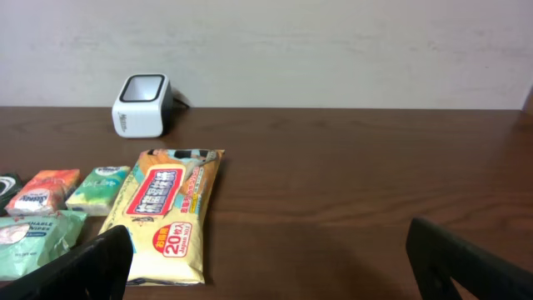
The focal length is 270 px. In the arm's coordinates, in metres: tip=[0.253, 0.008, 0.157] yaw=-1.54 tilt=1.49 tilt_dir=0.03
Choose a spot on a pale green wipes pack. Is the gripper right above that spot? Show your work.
Pale green wipes pack: pixel (37, 237)
Going straight down, the gripper lands: below the picture
Error right in the picture ≈ -0.220 m
Error up in the picture ≈ 0.115 m
Picture right, in the arm's axes = (cos(yaw), sin(yaw)) = (cos(-1.54), sin(-1.54)) = (0.031, -1.000)
Picture up, in the arm's axes = (-sin(yaw), cos(yaw)) = (1.000, 0.031)
Move = error right × picture right + error up × picture up = -0.220 × (0.031, -1.000) + 0.115 × (1.000, 0.031) = (0.108, 0.224) m
Target = tip + move = (0.253, 0.008) + (0.108, 0.224) = (0.361, 0.232) m
Distance to move = √(0.108² + 0.224²) = 0.249 m
Lined up (within 0.02 m)? 0.249 ≥ 0.02, so no
